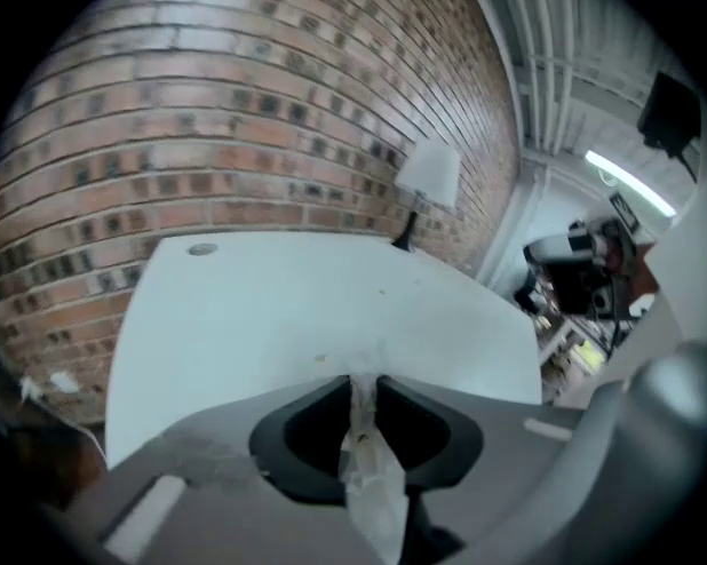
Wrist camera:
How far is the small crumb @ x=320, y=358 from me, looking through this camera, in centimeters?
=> Approx. 15.6cm.
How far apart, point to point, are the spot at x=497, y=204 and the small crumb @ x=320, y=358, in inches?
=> Approx. 100.9in.
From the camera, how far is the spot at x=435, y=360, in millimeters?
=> Approx. 187mm.
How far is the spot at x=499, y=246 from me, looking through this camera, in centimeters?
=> Approx. 242.7cm.
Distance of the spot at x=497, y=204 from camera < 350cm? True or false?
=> True.
